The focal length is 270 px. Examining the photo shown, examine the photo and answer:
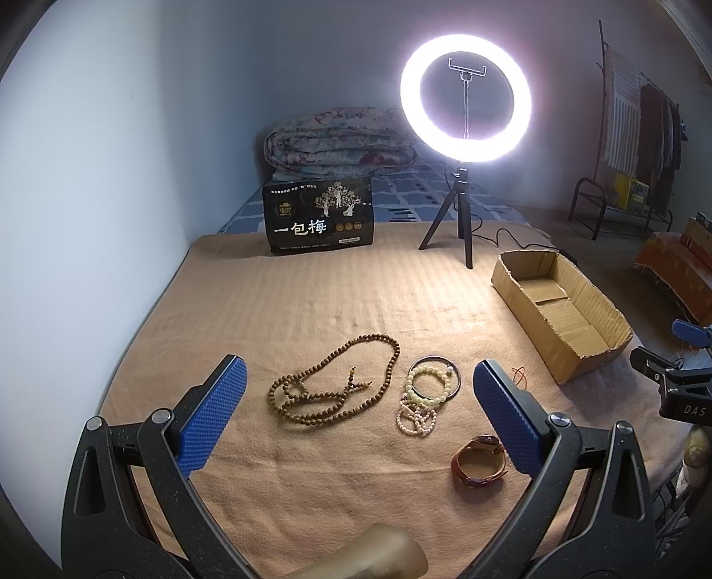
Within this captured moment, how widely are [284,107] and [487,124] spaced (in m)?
1.290

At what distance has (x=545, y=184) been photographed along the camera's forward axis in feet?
5.533

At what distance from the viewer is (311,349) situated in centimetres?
37.4

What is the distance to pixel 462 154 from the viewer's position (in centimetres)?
46.5

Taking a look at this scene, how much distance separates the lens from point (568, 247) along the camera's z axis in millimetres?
1281

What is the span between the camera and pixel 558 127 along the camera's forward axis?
4.570 feet

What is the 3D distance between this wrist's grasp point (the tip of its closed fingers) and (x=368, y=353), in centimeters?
24.5

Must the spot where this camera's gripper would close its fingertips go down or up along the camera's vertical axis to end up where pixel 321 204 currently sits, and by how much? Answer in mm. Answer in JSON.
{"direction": "up", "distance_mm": 199}

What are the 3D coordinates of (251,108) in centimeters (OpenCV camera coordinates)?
(-47.1, -76.9, 98.3)

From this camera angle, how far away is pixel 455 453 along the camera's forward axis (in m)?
0.240

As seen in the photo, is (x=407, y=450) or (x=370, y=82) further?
(x=370, y=82)

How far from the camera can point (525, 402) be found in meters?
0.072

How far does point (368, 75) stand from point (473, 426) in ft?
5.254

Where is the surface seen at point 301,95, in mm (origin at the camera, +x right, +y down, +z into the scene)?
(-306, -1023, 1235)

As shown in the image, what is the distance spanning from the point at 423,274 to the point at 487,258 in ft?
0.571

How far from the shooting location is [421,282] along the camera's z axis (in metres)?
0.497

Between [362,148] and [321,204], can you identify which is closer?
[321,204]

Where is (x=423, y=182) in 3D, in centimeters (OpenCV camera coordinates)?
(29.1, -43.0, 112.2)

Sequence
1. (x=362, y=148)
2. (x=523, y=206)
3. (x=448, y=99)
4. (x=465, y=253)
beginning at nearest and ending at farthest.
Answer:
1. (x=448, y=99)
2. (x=465, y=253)
3. (x=362, y=148)
4. (x=523, y=206)

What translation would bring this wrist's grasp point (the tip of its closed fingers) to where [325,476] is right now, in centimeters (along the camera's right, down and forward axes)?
(-3.2, 16.5, 9.8)

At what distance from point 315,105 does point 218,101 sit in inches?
28.89

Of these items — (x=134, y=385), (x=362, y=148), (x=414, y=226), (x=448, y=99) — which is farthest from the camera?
(x=362, y=148)

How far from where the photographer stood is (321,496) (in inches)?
8.24

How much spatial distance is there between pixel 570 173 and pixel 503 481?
7.789 feet

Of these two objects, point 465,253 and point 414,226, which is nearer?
point 465,253

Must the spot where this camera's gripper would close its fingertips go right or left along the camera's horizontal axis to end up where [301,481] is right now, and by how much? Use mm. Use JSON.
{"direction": "left", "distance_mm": 56}

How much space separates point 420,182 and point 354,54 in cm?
86.4
